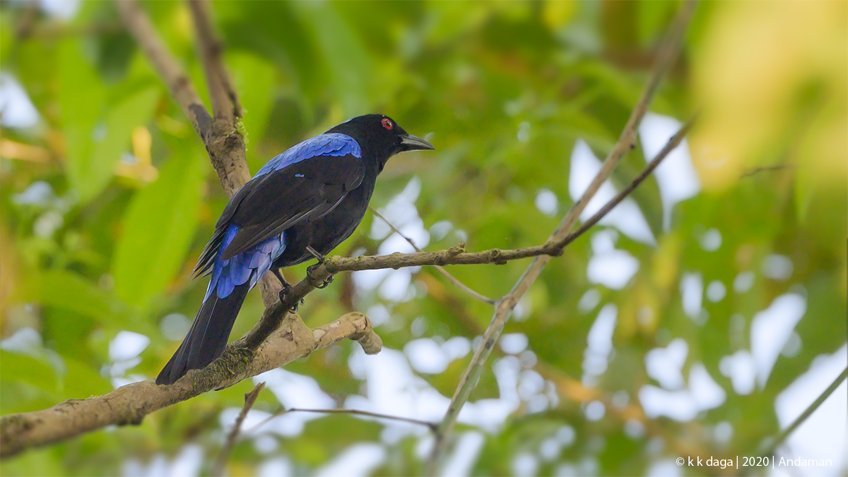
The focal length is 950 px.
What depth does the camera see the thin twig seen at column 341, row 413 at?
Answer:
26.2 inches
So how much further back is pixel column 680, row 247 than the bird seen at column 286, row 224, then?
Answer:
12.9 inches
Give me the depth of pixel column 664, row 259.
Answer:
37.7 inches
